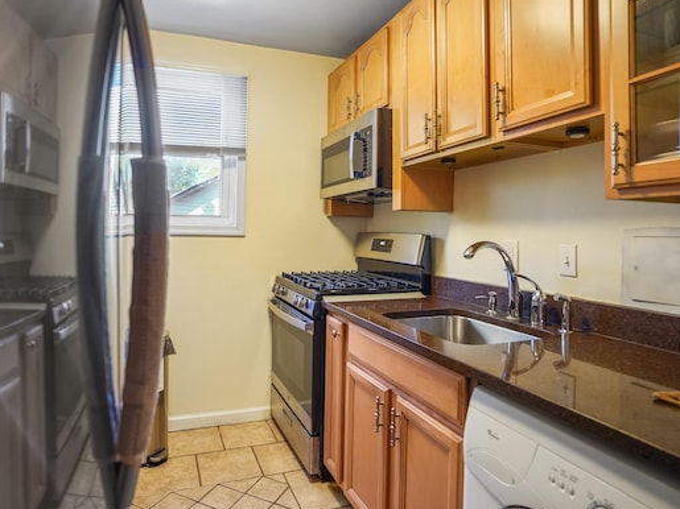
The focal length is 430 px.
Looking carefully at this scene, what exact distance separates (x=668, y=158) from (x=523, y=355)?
0.57 metres

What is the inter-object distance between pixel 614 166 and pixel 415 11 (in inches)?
47.4

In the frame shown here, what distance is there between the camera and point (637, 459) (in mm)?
754

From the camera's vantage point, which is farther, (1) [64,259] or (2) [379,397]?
(2) [379,397]

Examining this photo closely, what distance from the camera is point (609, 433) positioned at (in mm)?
770

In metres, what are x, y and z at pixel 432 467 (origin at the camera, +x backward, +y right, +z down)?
(-1.31, 0.27, 0.62)

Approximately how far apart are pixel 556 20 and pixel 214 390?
2.51m

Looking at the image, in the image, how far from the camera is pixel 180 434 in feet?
8.38

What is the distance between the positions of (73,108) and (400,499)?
57.1 inches

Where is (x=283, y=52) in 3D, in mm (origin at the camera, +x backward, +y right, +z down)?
(-2755, -370, -1307)

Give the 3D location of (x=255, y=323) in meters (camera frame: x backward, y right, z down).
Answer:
(-2.77, -0.55, 0.44)

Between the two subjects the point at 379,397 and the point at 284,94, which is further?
the point at 284,94

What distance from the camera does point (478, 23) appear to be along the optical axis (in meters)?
1.54

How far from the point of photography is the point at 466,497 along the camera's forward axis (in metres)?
1.10

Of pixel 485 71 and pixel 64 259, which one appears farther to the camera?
pixel 485 71

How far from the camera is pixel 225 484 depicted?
2055 mm

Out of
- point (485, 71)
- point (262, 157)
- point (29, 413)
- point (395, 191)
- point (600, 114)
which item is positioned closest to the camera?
point (29, 413)

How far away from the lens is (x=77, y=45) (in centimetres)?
54

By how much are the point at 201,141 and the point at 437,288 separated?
5.37 ft

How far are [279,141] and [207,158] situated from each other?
0.47 m

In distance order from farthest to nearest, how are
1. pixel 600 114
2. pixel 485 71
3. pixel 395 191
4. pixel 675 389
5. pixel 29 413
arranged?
pixel 395 191 → pixel 485 71 → pixel 600 114 → pixel 675 389 → pixel 29 413

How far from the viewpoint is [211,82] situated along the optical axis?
2.60 metres

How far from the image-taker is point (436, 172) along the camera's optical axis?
6.97ft
